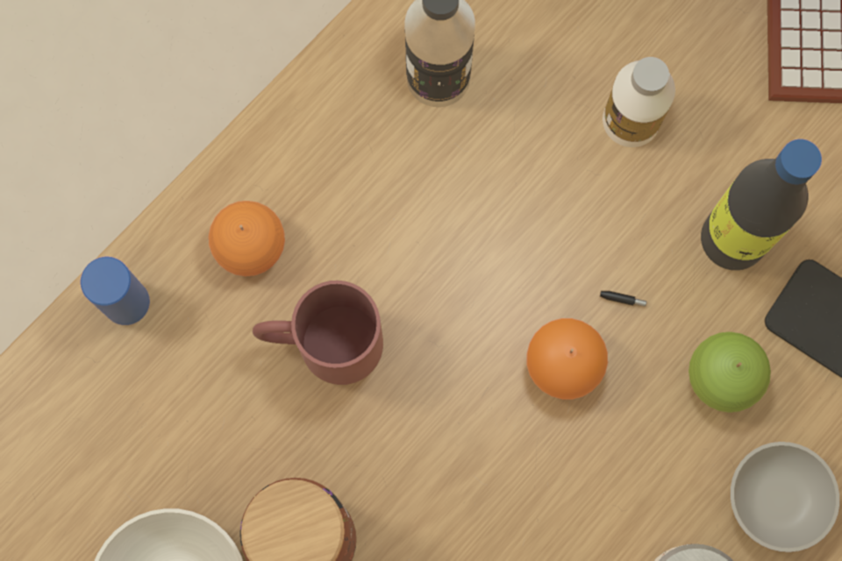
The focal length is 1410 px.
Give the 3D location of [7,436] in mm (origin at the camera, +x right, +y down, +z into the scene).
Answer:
(-359, 136, 1226)

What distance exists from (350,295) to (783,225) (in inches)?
14.22

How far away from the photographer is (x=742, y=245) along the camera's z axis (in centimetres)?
118.2

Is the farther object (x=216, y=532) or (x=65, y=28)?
(x=65, y=28)

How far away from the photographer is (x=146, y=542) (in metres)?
1.19

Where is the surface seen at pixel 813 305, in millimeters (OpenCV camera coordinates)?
(345, 22, 1243)

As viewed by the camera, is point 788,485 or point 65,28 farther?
point 65,28

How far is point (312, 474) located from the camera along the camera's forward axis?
121.8 cm

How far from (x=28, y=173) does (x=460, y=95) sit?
3.106 feet

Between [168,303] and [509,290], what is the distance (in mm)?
302

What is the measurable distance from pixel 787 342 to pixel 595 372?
186mm

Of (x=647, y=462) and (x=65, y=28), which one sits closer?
(x=647, y=462)

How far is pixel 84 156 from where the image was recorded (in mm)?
2028

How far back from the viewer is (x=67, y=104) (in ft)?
6.71

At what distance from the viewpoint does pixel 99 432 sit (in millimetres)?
1227

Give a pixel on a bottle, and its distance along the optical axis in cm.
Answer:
(438, 50), 116.9 cm

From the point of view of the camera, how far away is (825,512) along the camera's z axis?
46.94 inches

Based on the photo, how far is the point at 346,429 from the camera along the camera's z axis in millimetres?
1227
